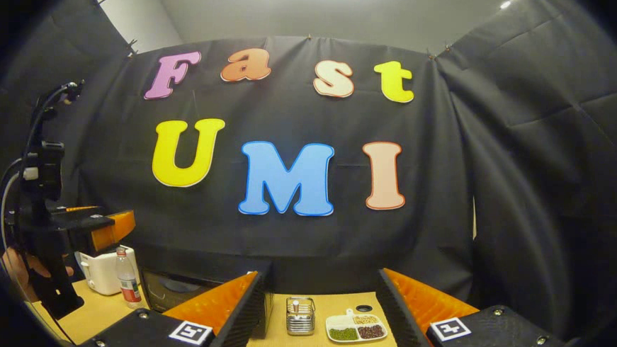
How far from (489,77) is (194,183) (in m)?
1.373

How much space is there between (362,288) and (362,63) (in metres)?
1.149

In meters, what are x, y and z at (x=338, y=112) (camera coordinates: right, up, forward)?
(0.124, 0.287, 0.908)

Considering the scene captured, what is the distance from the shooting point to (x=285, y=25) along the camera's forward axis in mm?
1697

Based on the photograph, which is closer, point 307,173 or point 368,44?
point 307,173

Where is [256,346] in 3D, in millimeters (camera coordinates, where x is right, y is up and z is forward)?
(-124, -443, 367)

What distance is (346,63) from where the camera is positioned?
0.994m

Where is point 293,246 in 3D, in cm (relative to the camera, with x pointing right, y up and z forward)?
(-5.4, -29.4, 77.2)

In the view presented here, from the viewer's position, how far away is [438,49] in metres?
1.054

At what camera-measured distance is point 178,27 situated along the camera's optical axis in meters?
1.626

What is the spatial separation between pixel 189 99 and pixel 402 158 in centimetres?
96.4

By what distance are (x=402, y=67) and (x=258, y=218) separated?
3.550ft

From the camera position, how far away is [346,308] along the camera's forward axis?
0.591 meters

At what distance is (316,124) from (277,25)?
1.619 metres

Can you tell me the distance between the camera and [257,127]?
0.866m

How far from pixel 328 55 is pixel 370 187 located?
2.491 feet

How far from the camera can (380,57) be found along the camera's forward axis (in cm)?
102.7

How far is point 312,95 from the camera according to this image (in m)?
0.921

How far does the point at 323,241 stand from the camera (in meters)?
0.782

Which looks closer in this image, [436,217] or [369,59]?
[436,217]

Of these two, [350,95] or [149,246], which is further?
[350,95]
